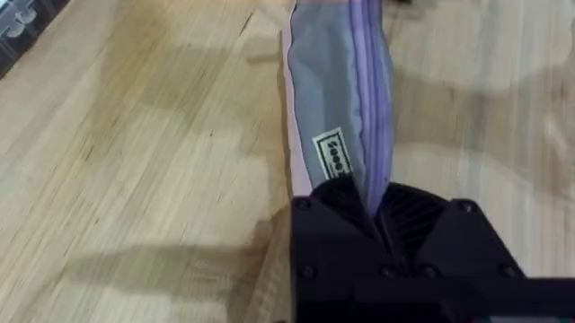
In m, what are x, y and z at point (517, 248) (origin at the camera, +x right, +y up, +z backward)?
(0.201, -0.072, -0.282)

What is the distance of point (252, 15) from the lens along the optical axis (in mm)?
309

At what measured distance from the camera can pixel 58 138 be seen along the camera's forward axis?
0.775 ft

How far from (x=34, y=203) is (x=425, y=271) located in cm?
24.1

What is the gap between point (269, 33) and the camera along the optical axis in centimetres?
30.5

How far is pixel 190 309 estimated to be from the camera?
0.22 metres

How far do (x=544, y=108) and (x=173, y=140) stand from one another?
0.38m

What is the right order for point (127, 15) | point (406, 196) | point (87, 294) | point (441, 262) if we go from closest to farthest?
point (441, 262)
point (406, 196)
point (87, 294)
point (127, 15)

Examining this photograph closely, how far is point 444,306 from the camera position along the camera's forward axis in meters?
0.10

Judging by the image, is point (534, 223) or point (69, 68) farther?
point (534, 223)

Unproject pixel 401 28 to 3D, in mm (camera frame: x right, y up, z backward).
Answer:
(122, 143, -342)

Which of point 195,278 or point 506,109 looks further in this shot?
point 506,109

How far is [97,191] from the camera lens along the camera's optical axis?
0.752 feet

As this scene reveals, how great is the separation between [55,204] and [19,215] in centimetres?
2.1

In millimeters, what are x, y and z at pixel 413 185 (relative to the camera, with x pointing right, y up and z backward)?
(111, -17, -282)

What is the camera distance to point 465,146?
1.007 ft

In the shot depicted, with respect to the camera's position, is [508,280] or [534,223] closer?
[508,280]

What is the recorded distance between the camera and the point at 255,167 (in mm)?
258

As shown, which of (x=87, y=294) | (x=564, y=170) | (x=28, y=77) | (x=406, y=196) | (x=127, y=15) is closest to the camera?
(x=406, y=196)

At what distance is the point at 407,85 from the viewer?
0.32 m

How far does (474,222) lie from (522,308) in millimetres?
51

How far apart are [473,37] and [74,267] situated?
427mm

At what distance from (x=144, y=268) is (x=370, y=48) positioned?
0.20 metres
